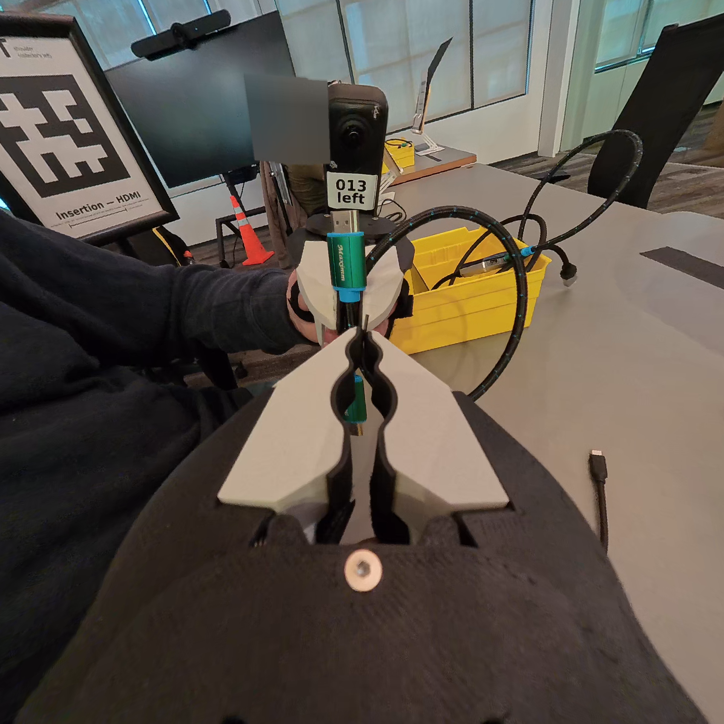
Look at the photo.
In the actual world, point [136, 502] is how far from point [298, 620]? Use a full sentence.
The estimated distance from point [298, 620] to point [136, 502] is 293 mm.
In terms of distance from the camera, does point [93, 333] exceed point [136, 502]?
yes
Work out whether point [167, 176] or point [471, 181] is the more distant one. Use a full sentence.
Between point [167, 176] and point [471, 181], the greater distance from the camera belongs to point [167, 176].
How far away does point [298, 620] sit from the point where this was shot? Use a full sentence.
Measured from the camera, point [298, 620] is 44 mm away.
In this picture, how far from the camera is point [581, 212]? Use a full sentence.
The distance between the camera and point [581, 212] comes out to 749 mm.
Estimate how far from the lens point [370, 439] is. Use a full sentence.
Point [370, 439] sits 358 mm from the camera.
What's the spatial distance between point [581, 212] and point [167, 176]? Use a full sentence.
A straight line from point [581, 212] to point [167, 176] would be 3825 mm long.
